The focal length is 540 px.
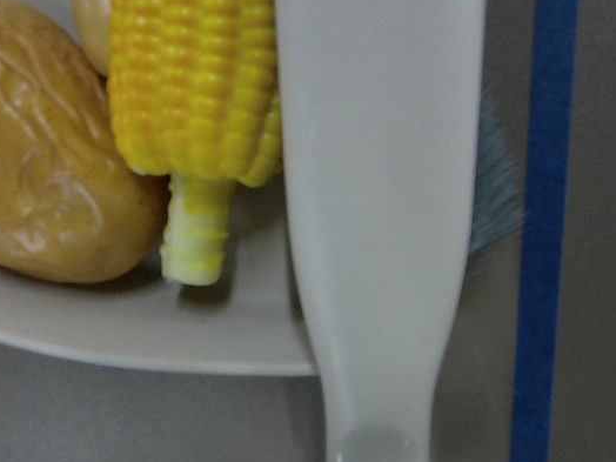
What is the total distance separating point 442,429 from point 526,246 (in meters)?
0.06

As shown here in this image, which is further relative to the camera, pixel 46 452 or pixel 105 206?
pixel 46 452

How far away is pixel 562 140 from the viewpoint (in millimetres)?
139

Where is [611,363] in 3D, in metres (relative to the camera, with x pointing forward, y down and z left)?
(0.142, 0.035, -0.081)

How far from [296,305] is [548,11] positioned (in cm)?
10.6

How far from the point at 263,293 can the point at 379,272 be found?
0.06 metres

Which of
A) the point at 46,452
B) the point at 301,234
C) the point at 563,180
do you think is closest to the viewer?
the point at 301,234

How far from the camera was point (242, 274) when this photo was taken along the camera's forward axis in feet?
0.56

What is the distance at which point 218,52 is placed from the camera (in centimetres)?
12.3

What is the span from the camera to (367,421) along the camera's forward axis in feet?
0.40

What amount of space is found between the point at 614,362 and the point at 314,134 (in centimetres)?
10.1

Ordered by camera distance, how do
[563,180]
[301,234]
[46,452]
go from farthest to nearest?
[46,452] > [563,180] > [301,234]

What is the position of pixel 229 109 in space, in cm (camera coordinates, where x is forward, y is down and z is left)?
(12.7, -2.8, 1.8)

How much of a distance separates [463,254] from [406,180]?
0.02 m

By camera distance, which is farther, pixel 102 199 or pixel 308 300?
pixel 102 199

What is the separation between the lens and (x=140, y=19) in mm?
127

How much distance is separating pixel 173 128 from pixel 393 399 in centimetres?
8.1

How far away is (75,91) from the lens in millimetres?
145

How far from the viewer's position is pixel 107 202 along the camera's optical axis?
14.5 centimetres

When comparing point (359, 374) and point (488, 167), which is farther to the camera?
point (488, 167)

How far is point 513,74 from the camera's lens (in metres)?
0.14

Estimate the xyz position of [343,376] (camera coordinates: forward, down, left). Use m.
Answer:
(0.122, 0.033, -0.008)

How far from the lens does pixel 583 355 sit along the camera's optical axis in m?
0.14
